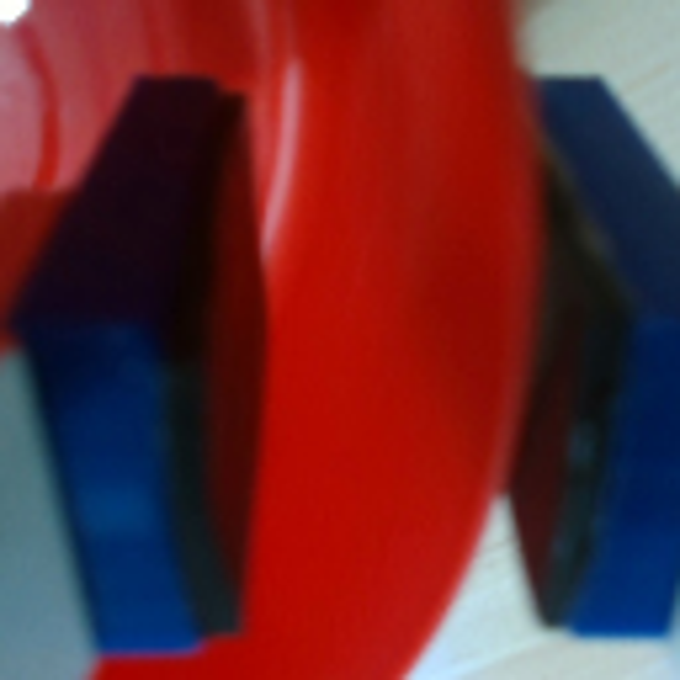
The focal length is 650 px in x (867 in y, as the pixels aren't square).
The distance between the lens and the spot at pixel (x=486, y=608) is 179 millimetres.
The spot at pixel (x=480, y=656) sits 191 millimetres from the camera.
In the real scene, the spot at pixel (x=480, y=656) and the spot at pixel (x=486, y=608) are separated by 19 millimetres, point to point.
